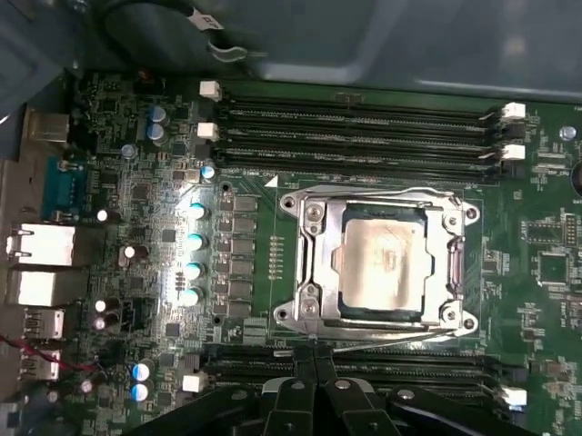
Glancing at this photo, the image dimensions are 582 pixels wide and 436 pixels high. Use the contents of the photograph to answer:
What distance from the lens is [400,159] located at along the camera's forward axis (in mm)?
185

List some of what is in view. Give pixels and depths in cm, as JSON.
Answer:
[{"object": "green motherboard", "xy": [564, 300], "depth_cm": 18.4}]

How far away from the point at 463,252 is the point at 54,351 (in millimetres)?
196

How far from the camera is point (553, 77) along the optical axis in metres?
0.171

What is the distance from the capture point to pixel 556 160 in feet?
0.620

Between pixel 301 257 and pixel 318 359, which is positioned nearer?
pixel 318 359

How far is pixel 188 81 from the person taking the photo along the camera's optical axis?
18.4cm

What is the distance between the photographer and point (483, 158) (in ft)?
0.598

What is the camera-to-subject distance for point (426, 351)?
17.8 centimetres

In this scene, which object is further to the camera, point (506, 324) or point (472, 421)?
point (506, 324)

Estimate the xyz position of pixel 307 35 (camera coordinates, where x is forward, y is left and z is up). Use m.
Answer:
(0.153, -0.008, 0.079)

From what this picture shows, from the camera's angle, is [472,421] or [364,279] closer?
[472,421]

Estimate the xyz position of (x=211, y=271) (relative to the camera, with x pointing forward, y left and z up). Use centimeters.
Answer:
(17.8, 3.8, -2.4)

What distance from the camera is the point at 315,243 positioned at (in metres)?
0.177

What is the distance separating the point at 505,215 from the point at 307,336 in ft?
0.391

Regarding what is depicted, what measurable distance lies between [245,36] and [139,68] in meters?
0.056

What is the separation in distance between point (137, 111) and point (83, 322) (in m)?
0.107

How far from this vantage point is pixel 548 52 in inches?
5.93
